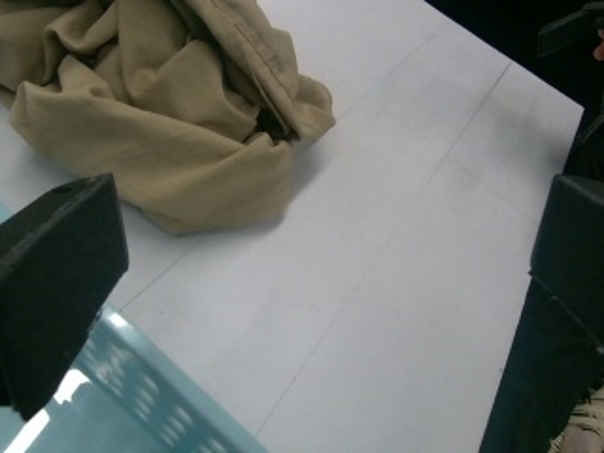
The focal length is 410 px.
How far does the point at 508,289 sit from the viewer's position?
0.305 metres

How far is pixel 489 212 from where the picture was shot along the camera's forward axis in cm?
34.5

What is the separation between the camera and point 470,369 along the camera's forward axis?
257 mm

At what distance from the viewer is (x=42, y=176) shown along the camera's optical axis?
23.1cm

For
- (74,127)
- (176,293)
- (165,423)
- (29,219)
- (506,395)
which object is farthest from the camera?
(506,395)

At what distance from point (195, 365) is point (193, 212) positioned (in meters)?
0.079

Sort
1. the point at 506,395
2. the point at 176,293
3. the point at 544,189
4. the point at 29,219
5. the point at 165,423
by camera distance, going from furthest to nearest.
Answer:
the point at 544,189, the point at 506,395, the point at 176,293, the point at 165,423, the point at 29,219

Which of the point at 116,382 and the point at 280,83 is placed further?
the point at 280,83

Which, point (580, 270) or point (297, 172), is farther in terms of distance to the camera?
point (297, 172)

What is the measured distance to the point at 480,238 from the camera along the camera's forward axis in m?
0.324

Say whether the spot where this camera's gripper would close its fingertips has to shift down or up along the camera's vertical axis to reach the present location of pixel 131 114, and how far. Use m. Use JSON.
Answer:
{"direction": "up", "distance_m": 0.049}

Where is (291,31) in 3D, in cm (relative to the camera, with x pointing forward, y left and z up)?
(39.0, 1.0, 18.6)

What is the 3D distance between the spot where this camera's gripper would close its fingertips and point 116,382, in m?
0.114

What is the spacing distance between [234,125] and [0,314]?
0.591 ft

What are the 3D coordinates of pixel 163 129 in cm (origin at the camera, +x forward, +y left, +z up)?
(20.1, 6.8, 4.8)

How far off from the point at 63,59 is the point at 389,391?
25.8 centimetres

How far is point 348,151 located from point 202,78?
14.7 centimetres

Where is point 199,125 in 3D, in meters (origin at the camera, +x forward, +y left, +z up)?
(0.215, 0.054, 0.053)

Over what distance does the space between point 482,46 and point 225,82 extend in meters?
0.405

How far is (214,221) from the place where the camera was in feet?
0.759

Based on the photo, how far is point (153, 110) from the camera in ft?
0.686

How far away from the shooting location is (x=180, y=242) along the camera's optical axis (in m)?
0.236

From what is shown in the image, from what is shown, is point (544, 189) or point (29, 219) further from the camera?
point (544, 189)

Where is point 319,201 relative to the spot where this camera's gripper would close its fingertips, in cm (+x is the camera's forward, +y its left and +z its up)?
(18.1, -0.7, 1.3)

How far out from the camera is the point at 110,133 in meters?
0.195

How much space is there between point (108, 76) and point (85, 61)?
19 mm

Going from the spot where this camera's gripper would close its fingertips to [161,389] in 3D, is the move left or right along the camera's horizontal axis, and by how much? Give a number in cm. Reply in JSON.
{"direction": "left", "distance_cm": 5.0}
